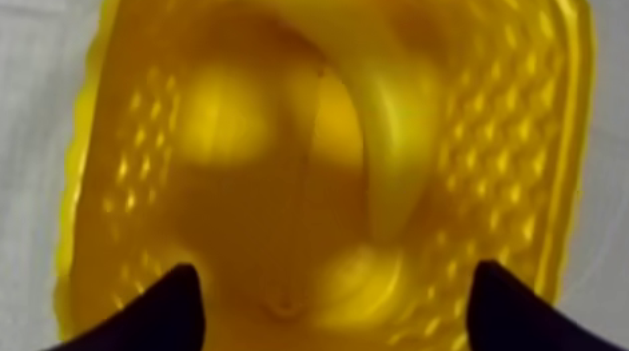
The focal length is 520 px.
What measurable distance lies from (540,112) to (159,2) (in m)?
0.159

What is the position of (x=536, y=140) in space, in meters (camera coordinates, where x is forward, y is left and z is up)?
(0.206, -0.093, 0.015)

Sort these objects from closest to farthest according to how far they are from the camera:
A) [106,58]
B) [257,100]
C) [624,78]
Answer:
[106,58] < [257,100] < [624,78]

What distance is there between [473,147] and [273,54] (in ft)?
0.350

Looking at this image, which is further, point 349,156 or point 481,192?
point 349,156

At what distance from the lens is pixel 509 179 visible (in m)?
0.217

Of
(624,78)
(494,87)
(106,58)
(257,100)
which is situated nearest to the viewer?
(106,58)

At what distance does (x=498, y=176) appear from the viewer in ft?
0.734

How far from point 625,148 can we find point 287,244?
224 millimetres

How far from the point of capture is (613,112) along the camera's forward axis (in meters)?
0.292

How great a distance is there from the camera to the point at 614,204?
0.969 ft

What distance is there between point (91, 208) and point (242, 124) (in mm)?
106

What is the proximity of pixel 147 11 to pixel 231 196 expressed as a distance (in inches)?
4.26

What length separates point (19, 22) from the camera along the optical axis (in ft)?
0.793

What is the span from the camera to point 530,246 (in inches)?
7.82

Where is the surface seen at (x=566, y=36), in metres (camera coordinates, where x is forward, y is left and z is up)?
(0.186, -0.101, 0.057)

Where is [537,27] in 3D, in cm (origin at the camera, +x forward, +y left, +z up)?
(20.0, -9.4, 6.4)

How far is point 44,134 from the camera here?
0.813 feet

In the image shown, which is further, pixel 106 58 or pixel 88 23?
pixel 88 23

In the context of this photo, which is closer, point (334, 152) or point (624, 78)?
point (334, 152)

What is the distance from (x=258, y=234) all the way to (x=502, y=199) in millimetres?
119

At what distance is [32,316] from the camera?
25.1 centimetres

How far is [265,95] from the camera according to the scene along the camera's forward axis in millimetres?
252
